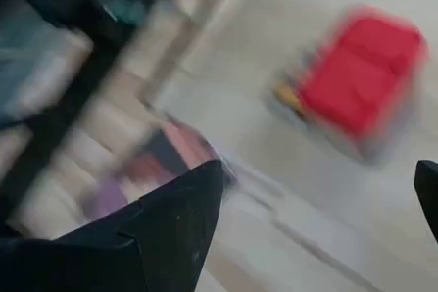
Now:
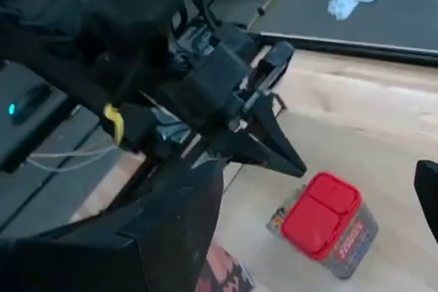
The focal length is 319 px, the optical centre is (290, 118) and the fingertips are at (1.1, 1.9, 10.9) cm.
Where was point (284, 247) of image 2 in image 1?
[288, 128]
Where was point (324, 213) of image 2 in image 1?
[367, 69]
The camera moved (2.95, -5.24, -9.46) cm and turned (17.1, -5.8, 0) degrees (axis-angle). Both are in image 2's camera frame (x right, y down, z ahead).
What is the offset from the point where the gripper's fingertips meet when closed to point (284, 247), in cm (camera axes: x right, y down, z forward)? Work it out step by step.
Same point in image 1: (288, 128)
Lens distortion: small
Corrected for the turn = (288, 128) rotated by (-17.1, 5.8, 0) degrees = (321, 228)
Disparity in x = 321 − 284 = 37 px
Pixels from centre = 321 − 290 = 31 px
Depth = (focal length × move right − pixels from centre × move ahead) / disparity = (319 × 2.95 − 31 × (-9.46)) / 37 = (941.05 − (-293.26)) / 37 = 1234.31 / 37 = 33.4 cm
Right of the camera = (x − centre x) × depth / focal length = (284 − 290) × 33.4 / 319 = -0.6 cm
Down from the camera = (y − centre y) × depth / focal length = (247 − 118) × 33.4 / 319 = 13.5 cm
Offset = (right, down, depth) − fingertips = (-0.6, 13.5, 33.4) − (1.1, 1.9, 10.9) = (-1.7, 11.6, 22.5) cm
Would the fingertips close on that exact spot? no
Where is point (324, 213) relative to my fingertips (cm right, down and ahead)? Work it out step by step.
Same point in image 1: (367, 69)
Lens distortion: small
Corrected for the turn = (367, 69) rotated by (-17.1, 5.8, 0) degrees = (402, 165)
Disparity in x = 402 − 324 = 78 px
Pixels from centre = 402 − 290 = 112 px
Depth = (focal length × move right − pixels from centre × move ahead) / disparity = (319 × 2.95 − 112 × (-9.46)) / 78 = (941.05 − (-1059.52)) / 78 = 2000.57 / 78 = 25.6 cm
Right of the camera = (x − centre x) × depth / focal length = (324 − 290) × 25.6 / 319 = 2.7 cm
Down from the camera = (y − centre y) × depth / focal length = (213 − 118) × 25.6 / 319 = 7.6 cm
Offset = (right, down, depth) − fingertips = (2.7, 7.6, 25.6) − (1.1, 1.9, 10.9) = (1.6, 5.7, 14.7) cm
Would the fingertips close on that exact spot? no
